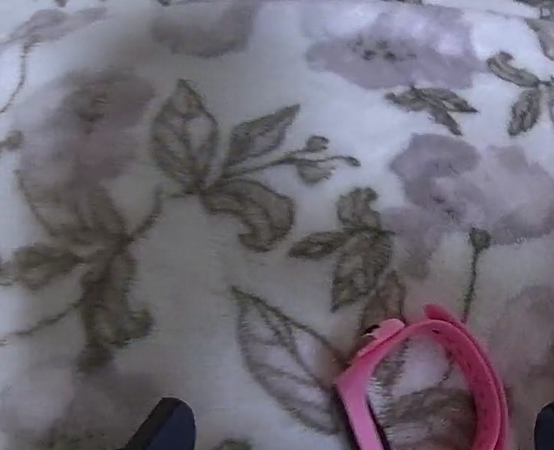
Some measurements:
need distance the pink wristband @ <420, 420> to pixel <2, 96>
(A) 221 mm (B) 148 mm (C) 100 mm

A

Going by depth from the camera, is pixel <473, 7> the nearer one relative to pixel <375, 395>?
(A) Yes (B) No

B

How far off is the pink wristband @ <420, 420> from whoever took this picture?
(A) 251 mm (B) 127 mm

B

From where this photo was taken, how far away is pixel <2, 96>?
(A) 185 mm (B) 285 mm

A

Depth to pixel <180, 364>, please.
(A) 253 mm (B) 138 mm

B

